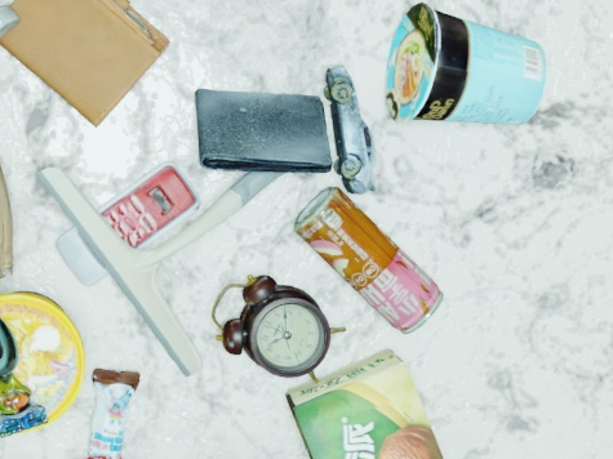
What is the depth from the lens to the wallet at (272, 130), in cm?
106.8
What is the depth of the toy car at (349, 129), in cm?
108.8
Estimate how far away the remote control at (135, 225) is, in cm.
109.2
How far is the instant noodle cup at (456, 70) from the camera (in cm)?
107.6
